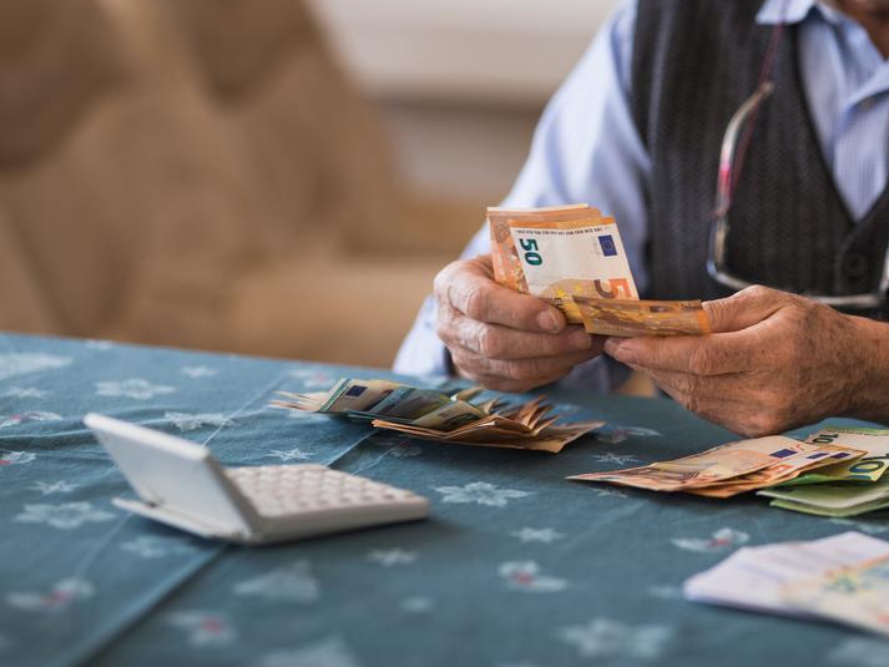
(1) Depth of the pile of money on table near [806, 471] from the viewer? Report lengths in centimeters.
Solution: The pile of money on table near [806, 471] sits about 104.9 cm away.
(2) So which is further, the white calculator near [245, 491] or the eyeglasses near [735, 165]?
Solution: My answer is the eyeglasses.
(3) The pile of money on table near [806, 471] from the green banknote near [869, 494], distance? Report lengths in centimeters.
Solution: roughly 3.6 cm
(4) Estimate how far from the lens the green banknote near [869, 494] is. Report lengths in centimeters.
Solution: I'd say 102.8 cm.
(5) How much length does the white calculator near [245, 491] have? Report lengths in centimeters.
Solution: I'd put the white calculator near [245, 491] at 15.6 cm.
